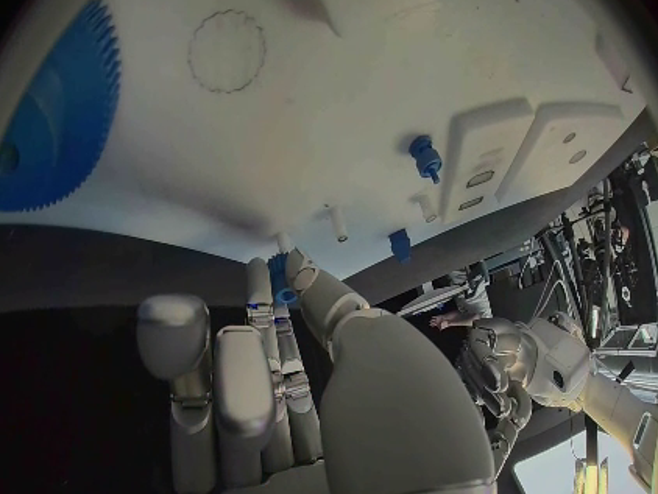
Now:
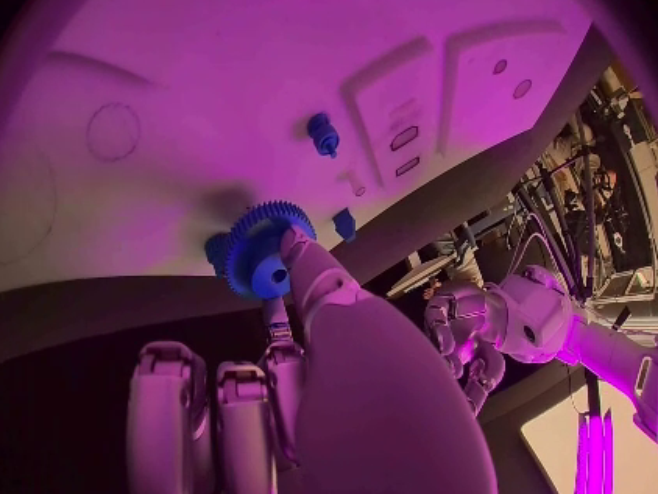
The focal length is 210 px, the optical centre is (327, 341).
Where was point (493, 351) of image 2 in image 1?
[523, 391]
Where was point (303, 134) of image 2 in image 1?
[405, 151]
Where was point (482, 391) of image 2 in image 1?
[514, 430]
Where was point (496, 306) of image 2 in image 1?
[528, 347]
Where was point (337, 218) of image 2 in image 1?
[393, 237]
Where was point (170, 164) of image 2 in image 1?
[277, 127]
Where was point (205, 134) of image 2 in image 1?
[327, 110]
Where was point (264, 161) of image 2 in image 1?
[363, 163]
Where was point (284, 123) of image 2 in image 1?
[398, 133]
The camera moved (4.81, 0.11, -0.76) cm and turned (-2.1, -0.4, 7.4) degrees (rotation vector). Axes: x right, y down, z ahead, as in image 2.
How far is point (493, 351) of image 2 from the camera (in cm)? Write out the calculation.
Match in image 1: (523, 391)
Lens distortion: too large to triangulate
Estimated depth ≈ 19.0 cm
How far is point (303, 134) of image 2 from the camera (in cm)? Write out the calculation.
Match in image 1: (405, 151)
Lens distortion: too large to triangulate
Estimated depth ≈ 10.0 cm
